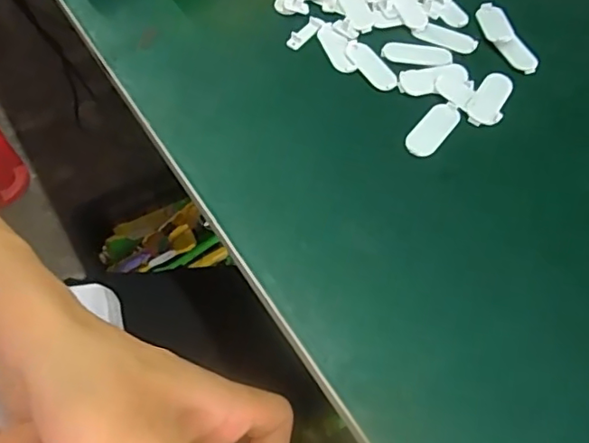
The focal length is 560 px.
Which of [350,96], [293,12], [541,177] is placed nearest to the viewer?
[541,177]

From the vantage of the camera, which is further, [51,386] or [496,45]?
[496,45]

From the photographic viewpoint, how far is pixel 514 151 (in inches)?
13.59

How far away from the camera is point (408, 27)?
0.400 metres

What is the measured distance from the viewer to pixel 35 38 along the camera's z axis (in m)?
1.656

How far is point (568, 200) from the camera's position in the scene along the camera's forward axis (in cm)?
32.8

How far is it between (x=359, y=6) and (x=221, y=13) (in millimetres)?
107

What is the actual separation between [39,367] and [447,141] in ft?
0.826

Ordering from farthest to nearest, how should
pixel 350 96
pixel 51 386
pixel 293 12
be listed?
pixel 293 12
pixel 350 96
pixel 51 386

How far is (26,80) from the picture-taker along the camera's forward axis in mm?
1673

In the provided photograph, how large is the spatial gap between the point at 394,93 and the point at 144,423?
0.816ft

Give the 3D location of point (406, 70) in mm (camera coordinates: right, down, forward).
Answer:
(78, -106, 374)

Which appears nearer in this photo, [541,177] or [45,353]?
[45,353]

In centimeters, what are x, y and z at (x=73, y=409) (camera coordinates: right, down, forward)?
(-8.3, 7.0, 23.0)

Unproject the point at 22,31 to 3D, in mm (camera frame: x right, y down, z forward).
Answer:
(-804, -572, 1669)

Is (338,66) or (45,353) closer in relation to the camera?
(45,353)

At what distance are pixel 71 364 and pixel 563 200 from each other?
0.277 metres

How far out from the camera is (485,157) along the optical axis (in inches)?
13.51

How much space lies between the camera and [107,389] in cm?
23.3

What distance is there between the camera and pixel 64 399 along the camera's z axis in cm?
23.2

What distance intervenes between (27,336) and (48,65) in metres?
1.630

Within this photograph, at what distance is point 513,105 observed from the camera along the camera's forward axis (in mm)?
359
